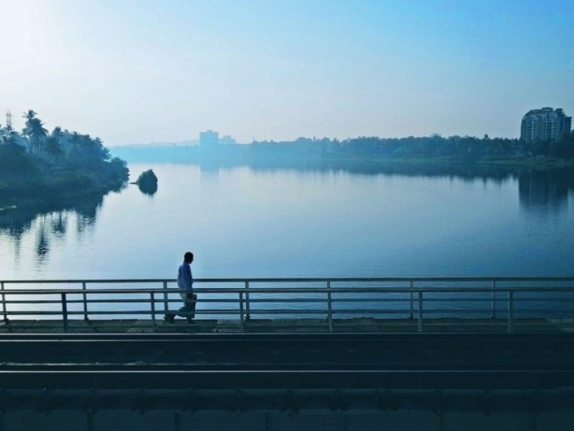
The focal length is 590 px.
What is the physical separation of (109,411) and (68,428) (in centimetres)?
63

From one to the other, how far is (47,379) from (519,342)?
7198mm

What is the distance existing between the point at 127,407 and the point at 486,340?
18.5 ft

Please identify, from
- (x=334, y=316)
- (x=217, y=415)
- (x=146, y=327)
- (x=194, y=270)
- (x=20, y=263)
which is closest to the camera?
(x=217, y=415)

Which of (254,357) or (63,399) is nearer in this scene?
(63,399)

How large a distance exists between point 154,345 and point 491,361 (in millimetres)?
5383

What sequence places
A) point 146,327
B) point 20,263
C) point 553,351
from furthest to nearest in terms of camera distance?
point 20,263, point 146,327, point 553,351

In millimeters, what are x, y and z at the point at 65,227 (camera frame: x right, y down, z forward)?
(-24802, 1310, 65688)

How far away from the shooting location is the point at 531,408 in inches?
291

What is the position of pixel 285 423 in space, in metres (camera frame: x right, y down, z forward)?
(-0.02, 2.63, 7.45)

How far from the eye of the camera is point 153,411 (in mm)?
7465

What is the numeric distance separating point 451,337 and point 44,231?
2420 inches

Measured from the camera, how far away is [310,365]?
8.57m

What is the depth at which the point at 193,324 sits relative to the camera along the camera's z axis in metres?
11.3

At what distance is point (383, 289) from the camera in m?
11.2

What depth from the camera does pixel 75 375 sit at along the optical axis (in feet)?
26.5

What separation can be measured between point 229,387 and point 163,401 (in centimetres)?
87

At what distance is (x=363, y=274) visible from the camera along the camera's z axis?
116 ft

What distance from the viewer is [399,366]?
855cm

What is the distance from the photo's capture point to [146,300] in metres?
11.0

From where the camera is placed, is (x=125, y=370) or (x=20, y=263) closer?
(x=125, y=370)

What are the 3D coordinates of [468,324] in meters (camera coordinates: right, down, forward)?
(3.41, 2.03, 11.01)

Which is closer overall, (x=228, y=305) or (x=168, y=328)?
(x=168, y=328)
